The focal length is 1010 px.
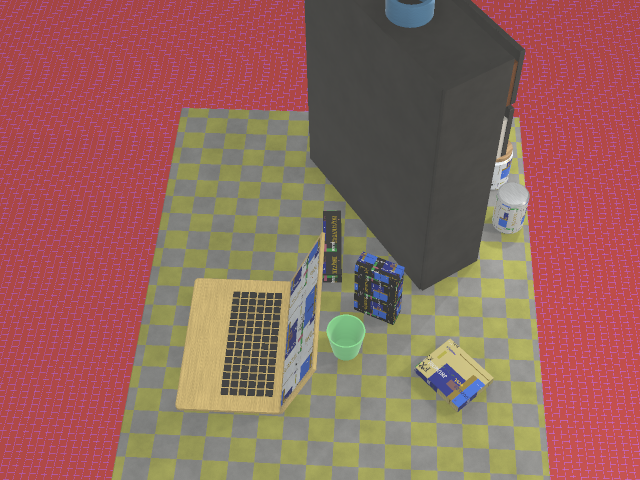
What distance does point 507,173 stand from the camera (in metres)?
2.45

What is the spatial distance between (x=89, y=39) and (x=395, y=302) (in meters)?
2.45

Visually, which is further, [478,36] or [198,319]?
[198,319]

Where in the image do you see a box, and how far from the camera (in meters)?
[378,287], 2.165 meters

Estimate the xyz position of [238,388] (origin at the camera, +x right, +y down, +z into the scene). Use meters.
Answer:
(-0.174, 0.316, 2.152)

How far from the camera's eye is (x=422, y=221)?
212.7cm

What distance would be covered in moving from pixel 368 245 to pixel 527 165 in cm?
149.2

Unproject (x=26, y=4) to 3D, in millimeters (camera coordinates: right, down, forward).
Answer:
(-1244, -998, 4284)

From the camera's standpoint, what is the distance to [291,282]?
7.566 ft

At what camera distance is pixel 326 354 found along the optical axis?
2213mm

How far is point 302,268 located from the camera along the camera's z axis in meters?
2.24

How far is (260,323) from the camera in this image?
7.375 feet

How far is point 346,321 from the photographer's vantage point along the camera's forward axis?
2195 mm

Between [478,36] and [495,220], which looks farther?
[495,220]

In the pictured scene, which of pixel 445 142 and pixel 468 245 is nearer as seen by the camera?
pixel 445 142

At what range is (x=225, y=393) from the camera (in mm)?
2145

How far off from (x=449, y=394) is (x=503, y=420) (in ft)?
0.41

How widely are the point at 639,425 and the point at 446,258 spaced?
1186 millimetres
